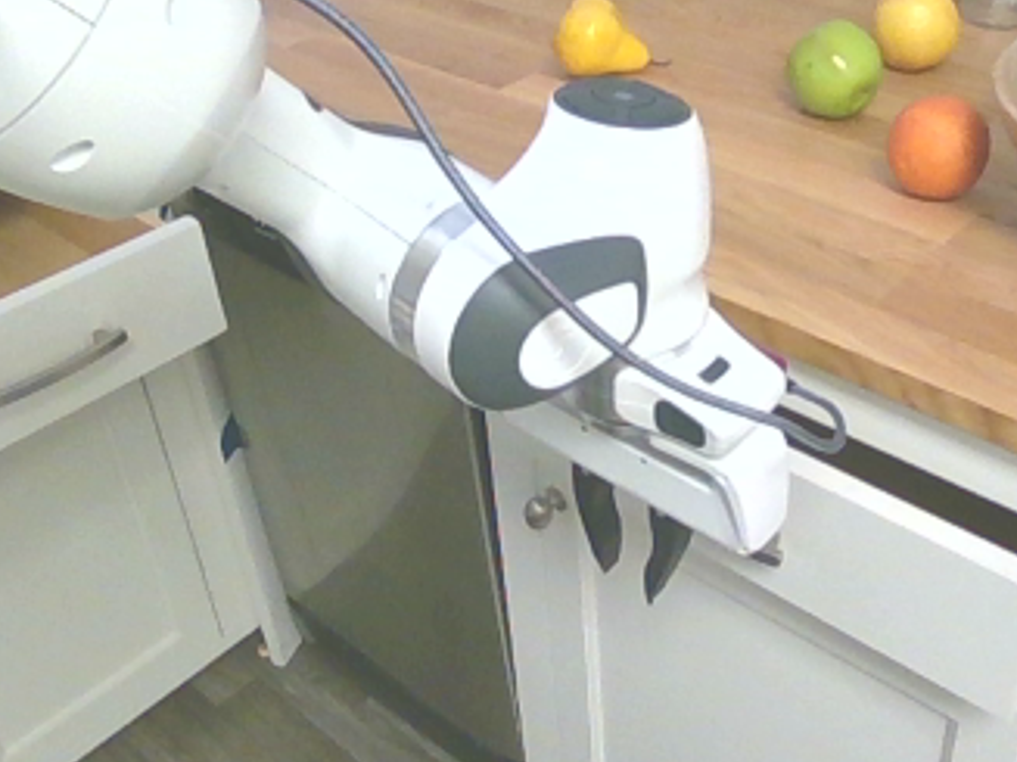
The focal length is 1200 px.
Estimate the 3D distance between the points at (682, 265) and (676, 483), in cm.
14.5
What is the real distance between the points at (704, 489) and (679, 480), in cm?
1.8
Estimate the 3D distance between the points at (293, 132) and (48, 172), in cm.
18.9
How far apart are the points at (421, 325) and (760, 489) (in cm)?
21.0
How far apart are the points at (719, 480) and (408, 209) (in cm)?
22.5
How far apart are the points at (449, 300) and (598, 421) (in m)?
0.20
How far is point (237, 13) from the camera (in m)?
0.38
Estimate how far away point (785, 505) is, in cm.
66.2
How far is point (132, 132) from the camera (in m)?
0.36
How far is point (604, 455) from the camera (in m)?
0.71
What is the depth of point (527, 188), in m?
0.55
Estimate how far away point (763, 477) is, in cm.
63.7
